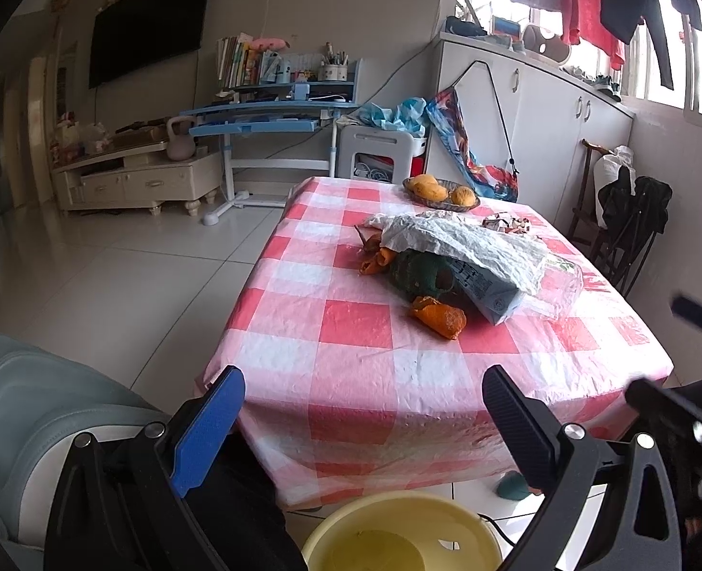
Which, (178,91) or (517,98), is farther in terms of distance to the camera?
(178,91)

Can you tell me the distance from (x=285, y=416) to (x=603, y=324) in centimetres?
34.4

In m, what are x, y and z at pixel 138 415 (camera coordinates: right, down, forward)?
(-0.270, 0.163, 0.276)

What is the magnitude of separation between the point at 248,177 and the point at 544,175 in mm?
1630

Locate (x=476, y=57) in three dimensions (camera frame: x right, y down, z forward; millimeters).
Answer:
(547, -1019, 940)

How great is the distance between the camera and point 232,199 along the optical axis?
4.962ft

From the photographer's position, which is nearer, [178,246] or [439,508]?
[439,508]

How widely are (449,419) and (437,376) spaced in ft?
0.107

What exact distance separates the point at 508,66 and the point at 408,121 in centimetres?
57.8

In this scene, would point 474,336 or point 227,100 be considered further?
point 227,100

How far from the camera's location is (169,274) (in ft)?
3.246

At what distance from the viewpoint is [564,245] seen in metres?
0.420

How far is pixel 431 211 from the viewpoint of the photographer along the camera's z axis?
1.540ft

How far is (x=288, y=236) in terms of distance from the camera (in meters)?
0.350

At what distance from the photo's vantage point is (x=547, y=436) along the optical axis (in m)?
0.059

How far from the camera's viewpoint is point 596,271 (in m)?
0.351

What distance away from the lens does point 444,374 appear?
7.78 inches
